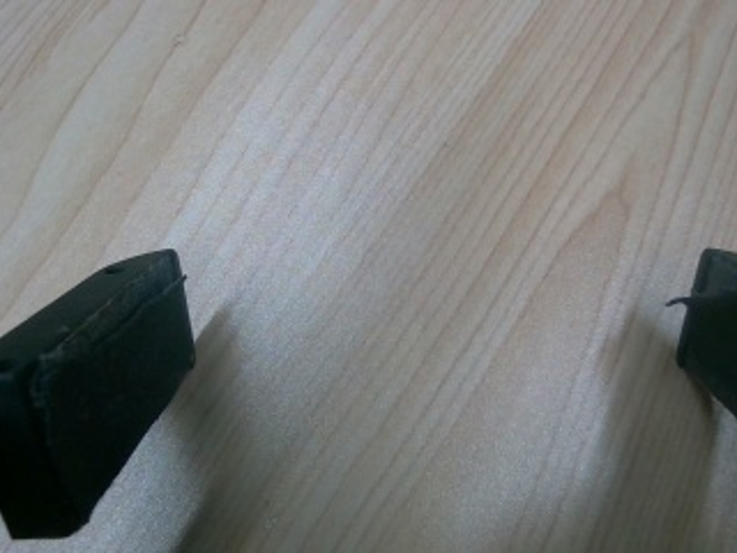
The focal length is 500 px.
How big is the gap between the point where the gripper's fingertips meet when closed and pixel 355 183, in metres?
0.03

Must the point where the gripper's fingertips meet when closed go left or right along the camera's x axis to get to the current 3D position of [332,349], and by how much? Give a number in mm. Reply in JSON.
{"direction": "left", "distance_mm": 24}

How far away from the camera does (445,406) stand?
0.10 metres

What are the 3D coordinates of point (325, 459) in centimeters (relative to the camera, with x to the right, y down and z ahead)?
(-0.8, 3.4, 9.3)

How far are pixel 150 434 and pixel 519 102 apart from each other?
10.8cm

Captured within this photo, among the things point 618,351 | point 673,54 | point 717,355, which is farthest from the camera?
point 673,54

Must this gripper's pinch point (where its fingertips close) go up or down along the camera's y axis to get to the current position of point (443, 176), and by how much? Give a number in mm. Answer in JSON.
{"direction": "up", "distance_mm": 29}

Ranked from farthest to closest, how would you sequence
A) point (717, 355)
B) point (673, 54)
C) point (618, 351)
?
point (673, 54)
point (618, 351)
point (717, 355)

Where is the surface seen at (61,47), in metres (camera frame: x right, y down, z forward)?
(-0.079, -0.059, 0.132)

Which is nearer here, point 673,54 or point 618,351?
point 618,351

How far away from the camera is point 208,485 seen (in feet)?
0.30

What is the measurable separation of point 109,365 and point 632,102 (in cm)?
12.4

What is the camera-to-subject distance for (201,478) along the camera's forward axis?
93 millimetres

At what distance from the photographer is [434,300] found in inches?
4.03

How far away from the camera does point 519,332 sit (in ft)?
0.33

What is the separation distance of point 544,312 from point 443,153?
0.04m

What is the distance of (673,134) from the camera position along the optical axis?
0.12 meters

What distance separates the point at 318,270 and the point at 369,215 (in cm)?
1.7

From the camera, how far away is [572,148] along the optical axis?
4.51 inches

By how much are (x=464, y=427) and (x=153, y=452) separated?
0.191 ft

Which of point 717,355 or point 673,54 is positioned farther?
point 673,54

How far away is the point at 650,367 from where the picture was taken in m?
0.10

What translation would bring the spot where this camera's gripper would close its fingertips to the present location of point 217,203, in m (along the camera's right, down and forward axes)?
(-0.050, -0.022, 0.000)

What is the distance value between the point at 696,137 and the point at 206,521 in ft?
0.44

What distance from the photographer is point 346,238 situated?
10.8 centimetres

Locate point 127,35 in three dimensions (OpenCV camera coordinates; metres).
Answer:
(-0.063, -0.063, 0.133)

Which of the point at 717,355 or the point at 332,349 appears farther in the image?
the point at 332,349
